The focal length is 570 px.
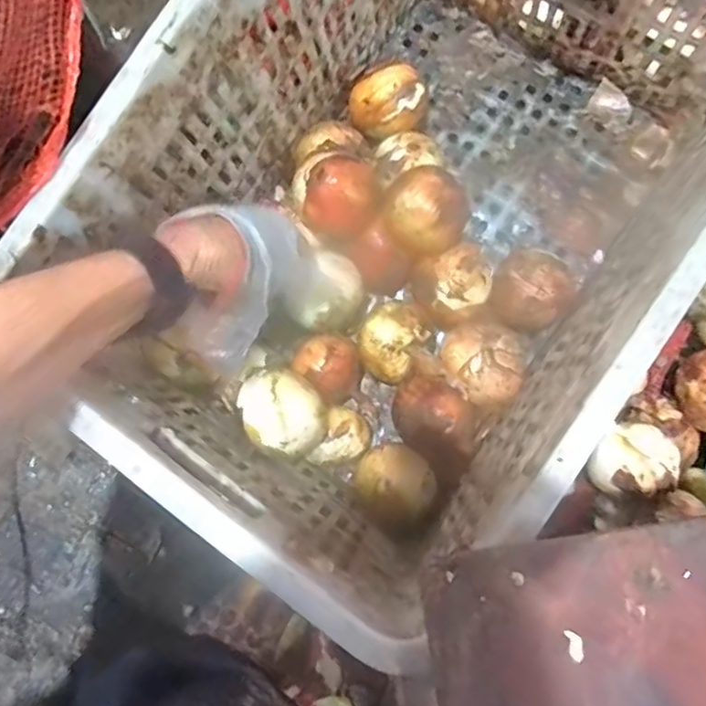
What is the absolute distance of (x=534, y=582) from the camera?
286 mm

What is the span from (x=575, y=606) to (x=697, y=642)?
60 mm

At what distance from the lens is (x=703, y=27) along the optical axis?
46.1 centimetres

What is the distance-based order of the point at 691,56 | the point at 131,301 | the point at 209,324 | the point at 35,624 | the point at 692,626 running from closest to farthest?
the point at 692,626 → the point at 131,301 → the point at 209,324 → the point at 691,56 → the point at 35,624

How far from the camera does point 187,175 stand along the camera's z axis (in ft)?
1.472

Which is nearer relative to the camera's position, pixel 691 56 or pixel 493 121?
pixel 691 56

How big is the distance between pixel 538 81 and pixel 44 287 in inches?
20.54

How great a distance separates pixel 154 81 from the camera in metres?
0.368

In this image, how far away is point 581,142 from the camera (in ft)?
1.926

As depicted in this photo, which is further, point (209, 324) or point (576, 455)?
point (209, 324)

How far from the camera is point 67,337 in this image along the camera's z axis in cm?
30.1

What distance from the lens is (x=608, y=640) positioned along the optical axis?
281 mm

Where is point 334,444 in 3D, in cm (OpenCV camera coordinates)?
(-1.7, 8.4, 52.2)

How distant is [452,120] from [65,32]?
382mm

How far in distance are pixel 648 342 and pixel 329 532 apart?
0.817 feet

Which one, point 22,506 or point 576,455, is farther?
point 22,506

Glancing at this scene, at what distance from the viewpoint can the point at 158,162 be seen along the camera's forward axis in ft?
1.347

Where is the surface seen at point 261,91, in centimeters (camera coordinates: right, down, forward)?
(-7.4, -21.3, 46.3)

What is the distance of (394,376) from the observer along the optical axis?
20.80 inches

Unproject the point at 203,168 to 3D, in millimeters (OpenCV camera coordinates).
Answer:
(-120, -148, 458)

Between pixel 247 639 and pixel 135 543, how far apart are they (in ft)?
0.497

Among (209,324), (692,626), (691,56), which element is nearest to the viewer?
(692,626)

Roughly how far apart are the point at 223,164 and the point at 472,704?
42.1 cm
